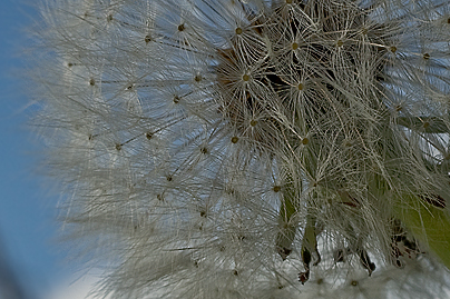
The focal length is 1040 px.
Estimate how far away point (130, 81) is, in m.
0.086
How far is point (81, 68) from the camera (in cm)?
9.0
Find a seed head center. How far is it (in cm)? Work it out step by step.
Pixel: (302, 70)
Opposite edges: (224, 108), (382, 30)
Size in pixels = √((382 - 224)² + (108 - 30)²) = 176 px
Real size ≈ 1.4 cm
Distance = focal length · real size / size in pixels = 1040 · 1.4 / 176 = 8.3 cm
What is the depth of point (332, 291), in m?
0.096
